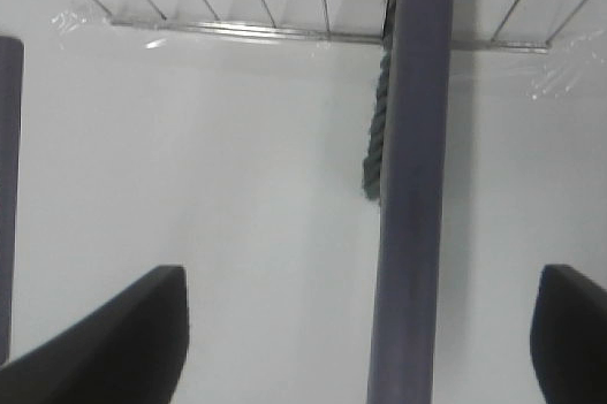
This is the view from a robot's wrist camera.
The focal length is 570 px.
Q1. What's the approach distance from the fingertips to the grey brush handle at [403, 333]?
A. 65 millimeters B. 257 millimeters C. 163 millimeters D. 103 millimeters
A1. D.

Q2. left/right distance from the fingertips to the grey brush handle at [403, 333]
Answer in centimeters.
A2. Right: 2.0 centimeters.

